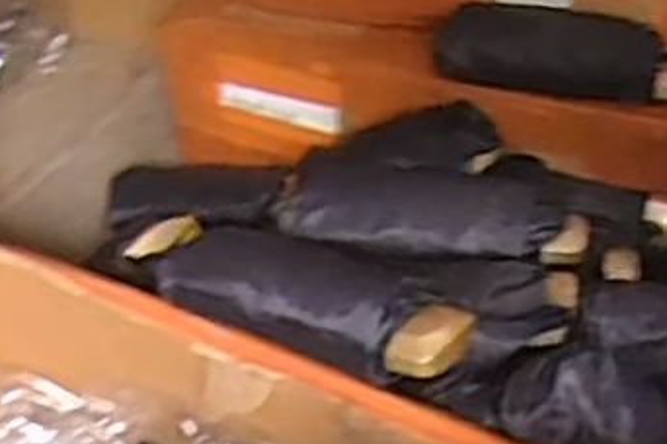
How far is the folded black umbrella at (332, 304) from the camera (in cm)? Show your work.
Endpoints: (171, 250), (459, 362)
Physical size ≈ 16.4 cm
Size in pixels = √((459 - 171)² + (362 - 250)²) = 309 px
Focal length ≈ 1240 px
Depth = focal length × physical size / size in pixels = 1240 × 16.4 / 309 = 65.8 cm
